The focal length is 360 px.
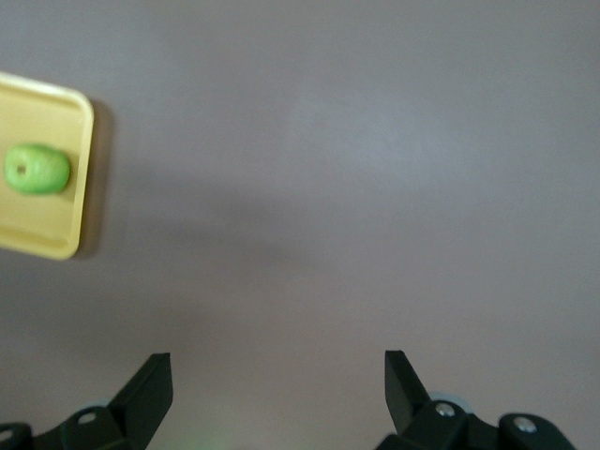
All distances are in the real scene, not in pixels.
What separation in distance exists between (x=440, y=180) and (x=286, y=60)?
0.955 feet

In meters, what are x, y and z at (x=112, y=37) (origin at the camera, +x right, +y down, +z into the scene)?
(-0.285, -0.285, 0.541)

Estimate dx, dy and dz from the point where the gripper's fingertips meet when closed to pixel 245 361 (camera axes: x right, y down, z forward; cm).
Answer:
(-8.8, 17.3, 46.0)

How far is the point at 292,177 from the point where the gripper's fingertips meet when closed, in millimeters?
421

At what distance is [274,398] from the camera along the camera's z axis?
633 millimetres

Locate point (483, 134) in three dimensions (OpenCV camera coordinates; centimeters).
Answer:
(26.8, -13.6, 53.3)

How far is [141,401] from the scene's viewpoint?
0.393ft

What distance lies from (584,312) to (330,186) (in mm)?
452

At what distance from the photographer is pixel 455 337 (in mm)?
592

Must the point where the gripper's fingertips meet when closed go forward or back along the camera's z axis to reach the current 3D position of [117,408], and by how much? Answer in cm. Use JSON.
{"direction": "back", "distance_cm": 5.0}

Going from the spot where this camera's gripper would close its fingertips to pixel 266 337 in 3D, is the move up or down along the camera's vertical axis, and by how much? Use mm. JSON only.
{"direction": "down", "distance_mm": 127}

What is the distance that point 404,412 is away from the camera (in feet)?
0.392

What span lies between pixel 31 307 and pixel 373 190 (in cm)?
62.1

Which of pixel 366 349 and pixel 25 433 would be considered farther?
pixel 366 349

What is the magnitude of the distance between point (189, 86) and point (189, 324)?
38.7cm

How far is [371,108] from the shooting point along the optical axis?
536 mm

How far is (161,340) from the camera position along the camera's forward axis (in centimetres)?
62.6

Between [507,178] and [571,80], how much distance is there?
0.158 m

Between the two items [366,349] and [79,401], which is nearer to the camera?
[366,349]

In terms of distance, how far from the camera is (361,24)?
1.694ft

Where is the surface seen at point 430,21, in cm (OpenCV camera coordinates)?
(18.2, -29.1, 50.9)

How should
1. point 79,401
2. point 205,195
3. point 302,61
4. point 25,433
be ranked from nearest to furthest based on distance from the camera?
point 25,433 < point 302,61 < point 205,195 < point 79,401

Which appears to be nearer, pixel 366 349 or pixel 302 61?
pixel 302 61

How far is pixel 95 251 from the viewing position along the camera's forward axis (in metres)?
0.604

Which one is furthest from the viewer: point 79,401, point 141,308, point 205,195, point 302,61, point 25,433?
point 79,401

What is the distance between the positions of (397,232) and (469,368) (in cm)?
26.5

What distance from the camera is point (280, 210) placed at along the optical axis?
1.879 feet
